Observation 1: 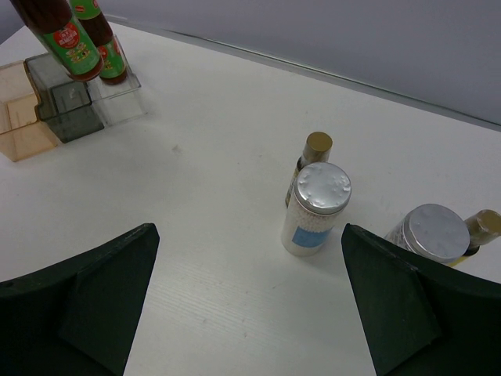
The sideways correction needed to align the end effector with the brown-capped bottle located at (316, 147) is 2.9 inches to the right.
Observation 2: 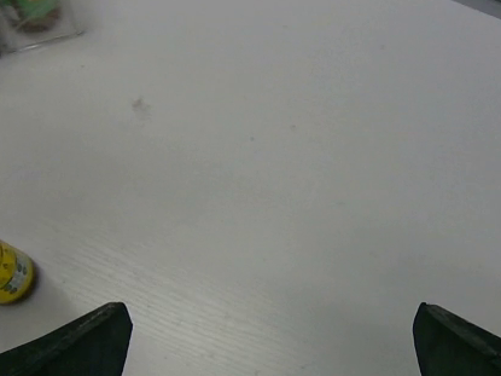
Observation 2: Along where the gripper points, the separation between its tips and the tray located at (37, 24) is 13.6 inches.
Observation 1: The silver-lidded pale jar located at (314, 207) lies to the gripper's right.
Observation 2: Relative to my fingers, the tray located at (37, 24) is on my left.
